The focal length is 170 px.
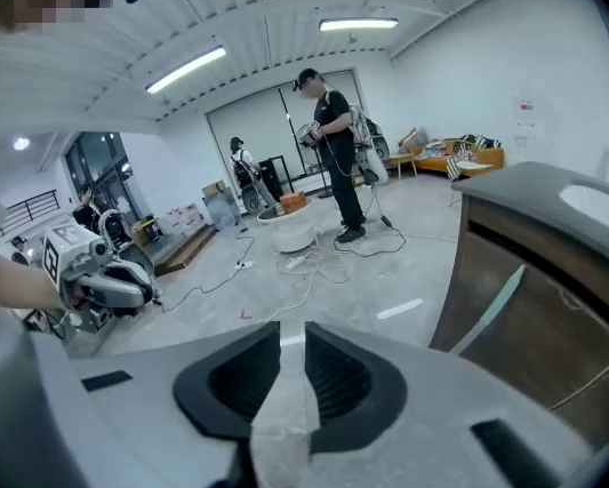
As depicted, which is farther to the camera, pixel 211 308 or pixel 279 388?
pixel 211 308

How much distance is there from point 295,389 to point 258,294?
82.1cm

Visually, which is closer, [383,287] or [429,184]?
[383,287]

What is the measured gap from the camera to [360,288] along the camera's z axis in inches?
45.51

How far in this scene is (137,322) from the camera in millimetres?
1360

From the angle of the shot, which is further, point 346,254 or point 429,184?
point 429,184

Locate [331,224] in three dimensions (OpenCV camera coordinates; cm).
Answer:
(35.2, -24.8, 219.8)

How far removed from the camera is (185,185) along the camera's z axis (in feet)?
11.936

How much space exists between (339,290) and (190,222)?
12.161ft

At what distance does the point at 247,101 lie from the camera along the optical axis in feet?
10.223

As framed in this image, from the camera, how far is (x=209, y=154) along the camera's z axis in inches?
136.20

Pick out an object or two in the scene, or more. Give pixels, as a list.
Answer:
- handle (502, 298)

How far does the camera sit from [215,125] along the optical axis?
10.742 feet

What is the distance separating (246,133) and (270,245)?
9.946 ft

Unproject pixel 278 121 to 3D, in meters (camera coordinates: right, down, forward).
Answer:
(-0.564, -2.807, 3.418)

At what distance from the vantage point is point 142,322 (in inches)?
53.23

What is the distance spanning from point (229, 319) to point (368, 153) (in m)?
1.938

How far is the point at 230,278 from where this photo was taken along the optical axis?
1715mm
